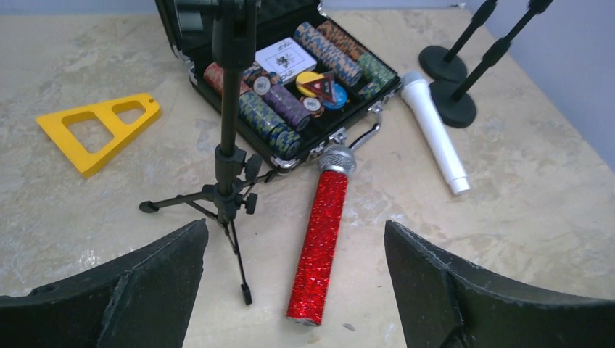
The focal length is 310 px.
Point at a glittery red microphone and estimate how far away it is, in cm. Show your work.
Pixel: (336, 163)
Edges: (301, 323), (341, 146)
Apparent size = sqrt((341 - 301)^2 + (323 - 146)^2) = 181 px
Real size ≈ 22.0 cm
Depth = focal length * real size / apparent size = 310 * 22.0 / 181 = 37.7 cm
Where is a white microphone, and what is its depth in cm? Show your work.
Pixel: (415, 92)
Edges: (406, 74), (465, 191)
Apparent size = sqrt((465 - 406)^2 + (191 - 74)^2) = 131 px
Real size ≈ 22.6 cm
Depth = focal length * real size / apparent size = 310 * 22.6 / 131 = 53.5 cm
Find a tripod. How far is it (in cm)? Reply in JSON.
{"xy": [233, 43], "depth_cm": 14.5}
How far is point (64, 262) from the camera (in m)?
0.316
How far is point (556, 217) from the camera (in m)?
0.528
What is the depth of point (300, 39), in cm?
53.4
